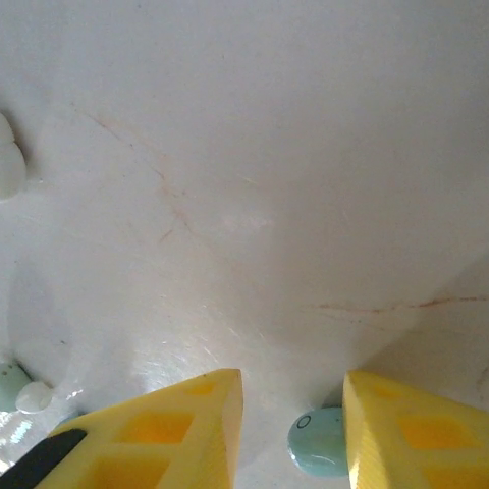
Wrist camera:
What depth does the camera see the pale blue earbud at?
1) 0.05 meters 2) 0.02 meters 3) 0.03 meters 4) 0.09 meters
4) 0.09 meters
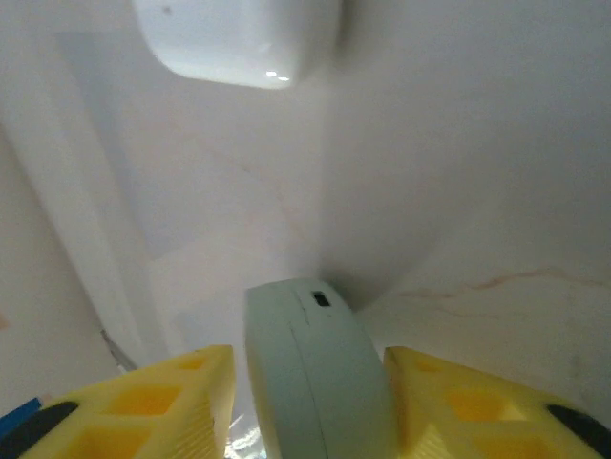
What depth does the camera see the green case seen at x=320, y=383 at?
1) 0.14 meters 2) 0.07 meters
2) 0.07 meters
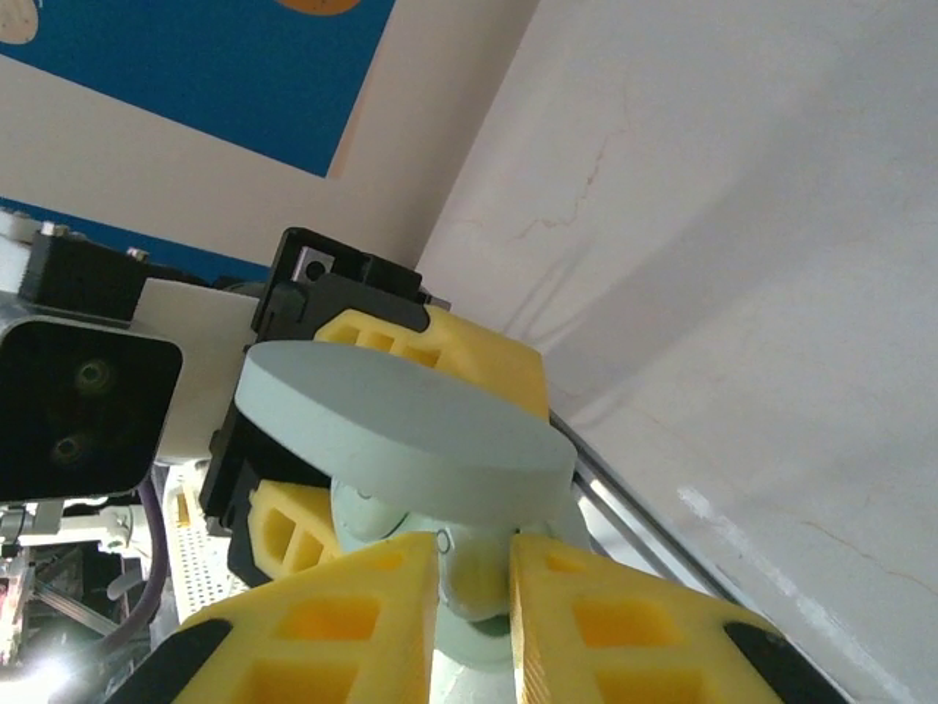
What depth does the camera see the lid seen at x=403, y=426 at?
1) 0.04 meters 2) 0.08 meters
2) 0.08 meters
